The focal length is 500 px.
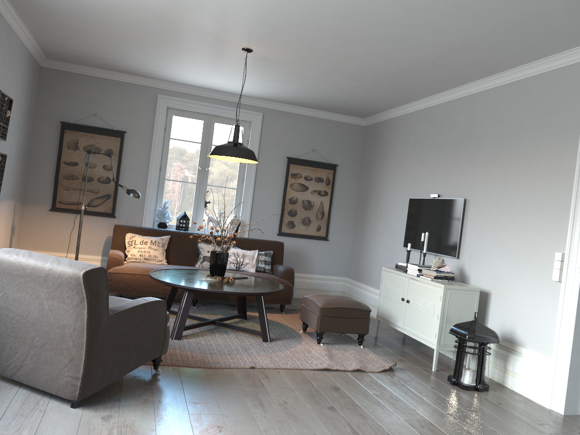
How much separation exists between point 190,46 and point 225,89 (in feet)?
5.54

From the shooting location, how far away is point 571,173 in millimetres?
3849

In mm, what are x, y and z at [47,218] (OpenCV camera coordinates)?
(-3062, 59, 6338)

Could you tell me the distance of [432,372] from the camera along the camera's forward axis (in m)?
4.33

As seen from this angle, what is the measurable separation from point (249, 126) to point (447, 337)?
160 inches

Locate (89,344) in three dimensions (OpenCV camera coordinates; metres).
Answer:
(-1.11, 0.72, 2.77)

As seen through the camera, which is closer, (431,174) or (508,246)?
(508,246)

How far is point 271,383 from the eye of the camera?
140 inches

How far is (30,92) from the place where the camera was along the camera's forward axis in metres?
5.87

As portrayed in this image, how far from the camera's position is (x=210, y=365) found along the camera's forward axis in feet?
12.4

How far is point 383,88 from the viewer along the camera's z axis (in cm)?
565

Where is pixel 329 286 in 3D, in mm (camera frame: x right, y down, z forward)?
(592, 1076, 7442)

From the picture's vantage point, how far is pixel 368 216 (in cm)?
711

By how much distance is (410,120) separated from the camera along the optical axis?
6278 millimetres

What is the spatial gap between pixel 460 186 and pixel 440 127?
2.79 ft

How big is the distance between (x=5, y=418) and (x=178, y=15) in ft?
10.5

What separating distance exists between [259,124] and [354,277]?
259 cm

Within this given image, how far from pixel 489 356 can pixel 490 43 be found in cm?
249

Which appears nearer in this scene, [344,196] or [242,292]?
[242,292]

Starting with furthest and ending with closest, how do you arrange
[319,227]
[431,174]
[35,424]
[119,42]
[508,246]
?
[319,227] > [431,174] > [119,42] > [508,246] > [35,424]

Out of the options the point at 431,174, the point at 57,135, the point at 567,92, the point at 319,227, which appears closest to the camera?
the point at 567,92

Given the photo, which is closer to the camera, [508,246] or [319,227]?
[508,246]

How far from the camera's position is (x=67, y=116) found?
6.36 meters
